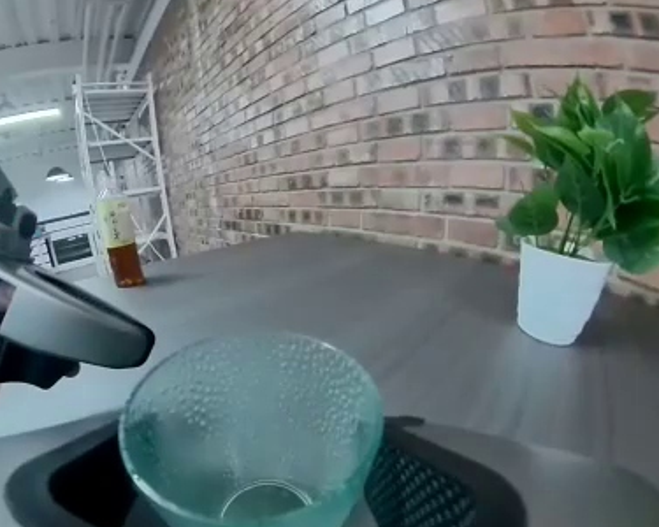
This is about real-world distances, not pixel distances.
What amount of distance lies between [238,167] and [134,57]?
2.416 meters

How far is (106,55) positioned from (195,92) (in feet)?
6.172

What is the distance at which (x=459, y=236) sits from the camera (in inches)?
24.05

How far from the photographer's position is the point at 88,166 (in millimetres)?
1341

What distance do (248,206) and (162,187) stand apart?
1.239 m

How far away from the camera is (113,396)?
16.5cm

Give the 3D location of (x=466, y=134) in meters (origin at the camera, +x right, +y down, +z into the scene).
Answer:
(0.301, -0.271, 0.544)

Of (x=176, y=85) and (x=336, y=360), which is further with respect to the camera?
(x=176, y=85)

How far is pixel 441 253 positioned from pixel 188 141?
5.072ft

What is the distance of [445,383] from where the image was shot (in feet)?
0.713

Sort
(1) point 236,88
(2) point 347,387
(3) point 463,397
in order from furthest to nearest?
(1) point 236,88 → (3) point 463,397 → (2) point 347,387

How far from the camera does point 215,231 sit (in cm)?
143.1

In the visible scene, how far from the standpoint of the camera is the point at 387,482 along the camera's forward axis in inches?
2.65

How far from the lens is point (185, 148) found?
4.834ft

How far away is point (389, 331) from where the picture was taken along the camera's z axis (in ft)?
0.982

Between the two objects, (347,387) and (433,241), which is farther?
(433,241)

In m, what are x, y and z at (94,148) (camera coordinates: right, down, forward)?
(-1.720, -0.951, 1.437)

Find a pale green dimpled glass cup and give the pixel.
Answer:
[252, 450]
